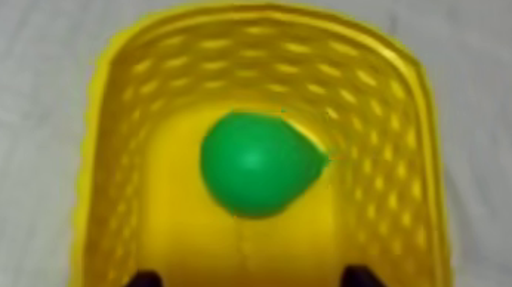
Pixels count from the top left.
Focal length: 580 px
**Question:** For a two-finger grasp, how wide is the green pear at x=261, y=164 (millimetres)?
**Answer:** about 67 mm

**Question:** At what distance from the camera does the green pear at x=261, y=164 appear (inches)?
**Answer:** about 13.0 in

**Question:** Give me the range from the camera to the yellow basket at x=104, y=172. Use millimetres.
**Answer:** about 268 mm

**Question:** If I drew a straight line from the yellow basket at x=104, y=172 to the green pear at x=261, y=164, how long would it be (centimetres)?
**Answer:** about 9.6 cm

